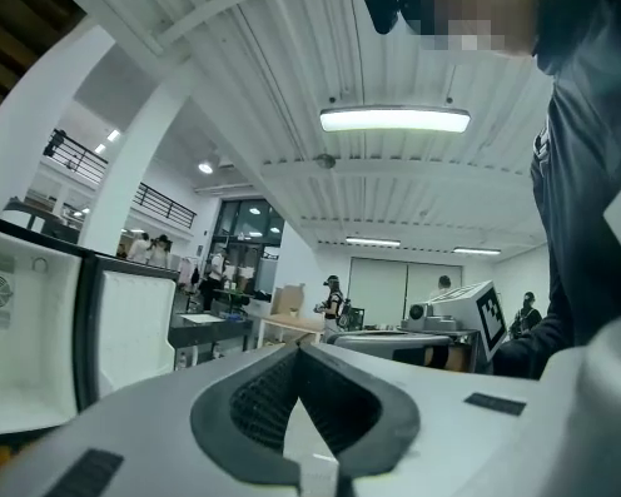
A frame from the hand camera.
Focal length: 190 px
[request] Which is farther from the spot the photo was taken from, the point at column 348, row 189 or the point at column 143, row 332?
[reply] the point at column 348, row 189
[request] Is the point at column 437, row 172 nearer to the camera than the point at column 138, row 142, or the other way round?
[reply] the point at column 138, row 142
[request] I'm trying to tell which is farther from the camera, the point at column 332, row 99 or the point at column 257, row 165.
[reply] the point at column 257, row 165
